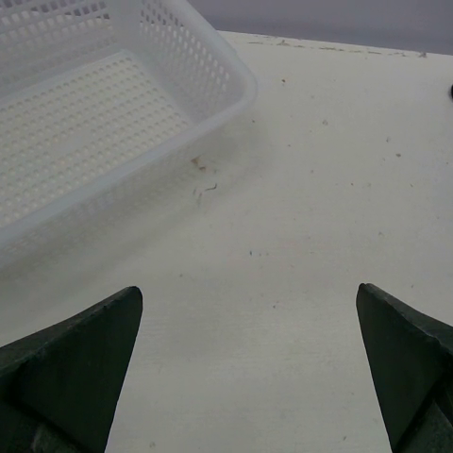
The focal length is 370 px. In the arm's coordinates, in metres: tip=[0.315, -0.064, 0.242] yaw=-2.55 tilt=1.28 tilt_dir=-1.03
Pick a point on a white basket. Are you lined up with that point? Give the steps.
White basket: at (89, 94)
Spot straight below the gripper: (224, 354)
Gap right in the picture ~ -0.180 m
Gap up in the picture ~ 0.299 m
Picture right, in the arm's axes = (cos(yaw), sin(yaw)) = (cos(-2.55), sin(-2.55)) = (-0.830, -0.558)
Picture up, in the arm's axes = (-sin(yaw), cos(yaw)) = (0.558, -0.830)
Move = gap right * picture right + gap up * picture up = -0.180 * (-0.830, -0.558) + 0.299 * (0.558, -0.830) = (0.316, -0.148) m
Goal = tip + move = (0.315, -0.064) + (0.316, -0.148) = (0.631, -0.212) m
Distance to move = sqrt(0.316**2 + (-0.148)**2) = 0.349 m
Lined up (within 0.02 m)? 0.349 >= 0.02, so no
